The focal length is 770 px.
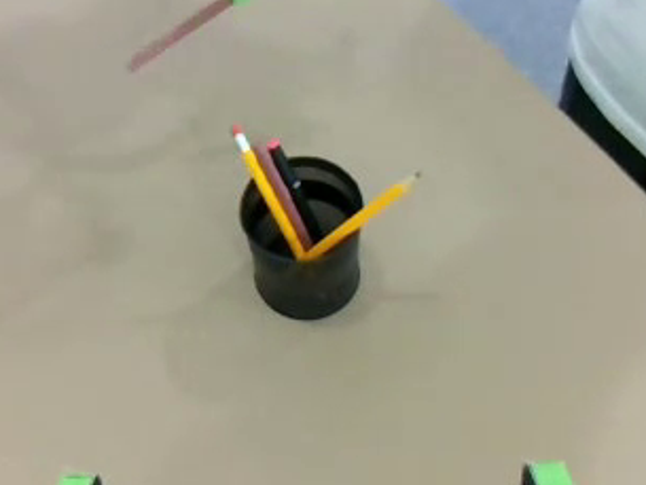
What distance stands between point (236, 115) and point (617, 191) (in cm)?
34.0

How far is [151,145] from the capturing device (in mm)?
662

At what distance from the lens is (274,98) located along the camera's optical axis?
2.239 ft

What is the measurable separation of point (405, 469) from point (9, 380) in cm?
31.0

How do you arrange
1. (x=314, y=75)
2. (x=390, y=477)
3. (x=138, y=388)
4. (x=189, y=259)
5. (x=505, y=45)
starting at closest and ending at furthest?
(x=390, y=477), (x=138, y=388), (x=189, y=259), (x=314, y=75), (x=505, y=45)

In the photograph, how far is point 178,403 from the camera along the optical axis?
549 millimetres

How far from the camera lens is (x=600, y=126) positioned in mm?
870

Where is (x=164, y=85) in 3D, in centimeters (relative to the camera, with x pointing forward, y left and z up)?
(69.5, 14.7, 14.6)

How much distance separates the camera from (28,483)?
1.708 ft

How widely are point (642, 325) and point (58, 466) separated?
460 millimetres

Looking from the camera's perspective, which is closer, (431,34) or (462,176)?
(462,176)

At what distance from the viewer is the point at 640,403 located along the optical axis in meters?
0.539

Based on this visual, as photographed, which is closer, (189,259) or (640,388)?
(640,388)

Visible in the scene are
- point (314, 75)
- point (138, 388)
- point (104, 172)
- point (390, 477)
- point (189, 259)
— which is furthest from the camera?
point (314, 75)

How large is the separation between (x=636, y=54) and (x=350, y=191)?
404mm

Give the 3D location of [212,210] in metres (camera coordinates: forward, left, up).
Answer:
(0.628, 0.090, 0.026)

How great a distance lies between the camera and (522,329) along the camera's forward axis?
0.571 m

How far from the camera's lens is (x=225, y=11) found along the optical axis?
73.9 centimetres

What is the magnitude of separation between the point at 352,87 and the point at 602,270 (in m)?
0.272

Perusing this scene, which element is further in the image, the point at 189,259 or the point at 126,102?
the point at 126,102

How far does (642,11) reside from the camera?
2.291ft

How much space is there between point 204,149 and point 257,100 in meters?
0.068

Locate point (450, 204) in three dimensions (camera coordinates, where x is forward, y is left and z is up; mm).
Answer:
(625, -104, 32)
